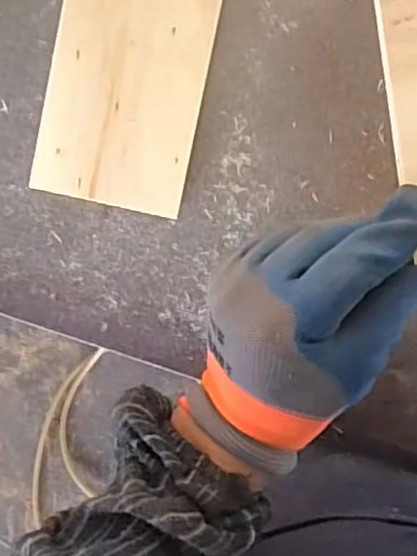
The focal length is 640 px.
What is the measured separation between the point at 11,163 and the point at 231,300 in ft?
0.920

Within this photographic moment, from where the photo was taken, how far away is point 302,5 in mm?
488

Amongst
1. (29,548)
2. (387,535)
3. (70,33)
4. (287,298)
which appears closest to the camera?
(287,298)

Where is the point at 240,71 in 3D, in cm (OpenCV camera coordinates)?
(2.5, -15.9, 49.3)

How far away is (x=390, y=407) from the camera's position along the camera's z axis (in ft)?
1.695

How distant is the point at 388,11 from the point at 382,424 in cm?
33.4

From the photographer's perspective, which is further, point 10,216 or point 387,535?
point 10,216

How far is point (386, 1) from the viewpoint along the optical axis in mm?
304

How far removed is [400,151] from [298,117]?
0.656ft

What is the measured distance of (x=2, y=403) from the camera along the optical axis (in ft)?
4.353

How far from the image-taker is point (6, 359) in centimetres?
131.9

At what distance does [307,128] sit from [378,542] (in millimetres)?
301

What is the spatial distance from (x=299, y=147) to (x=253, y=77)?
6.4 cm

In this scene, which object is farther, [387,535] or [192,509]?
[387,535]

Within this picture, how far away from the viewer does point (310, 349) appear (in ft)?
0.955

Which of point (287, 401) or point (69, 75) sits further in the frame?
point (69, 75)

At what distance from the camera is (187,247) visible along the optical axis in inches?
19.99

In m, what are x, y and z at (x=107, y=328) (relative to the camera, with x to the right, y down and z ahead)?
(-0.081, 0.041, 0.520)

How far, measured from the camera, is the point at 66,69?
0.488 m

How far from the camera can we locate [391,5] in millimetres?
304

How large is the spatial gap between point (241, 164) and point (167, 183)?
0.197 ft

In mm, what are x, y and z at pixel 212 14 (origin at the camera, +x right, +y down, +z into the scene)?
(4, -199, 484)

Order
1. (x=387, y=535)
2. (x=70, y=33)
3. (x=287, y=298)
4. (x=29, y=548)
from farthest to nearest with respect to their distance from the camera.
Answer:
1. (x=70, y=33)
2. (x=387, y=535)
3. (x=29, y=548)
4. (x=287, y=298)
